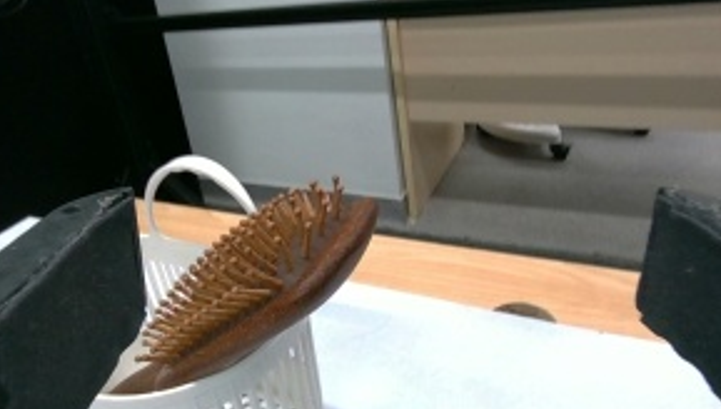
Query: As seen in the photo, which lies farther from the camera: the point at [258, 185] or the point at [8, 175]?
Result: point at [258, 185]
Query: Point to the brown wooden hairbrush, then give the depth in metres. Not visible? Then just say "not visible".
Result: [250, 283], 0.21 metres
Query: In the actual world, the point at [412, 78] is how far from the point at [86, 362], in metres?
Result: 1.45
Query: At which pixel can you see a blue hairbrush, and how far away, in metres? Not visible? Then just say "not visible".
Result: not visible
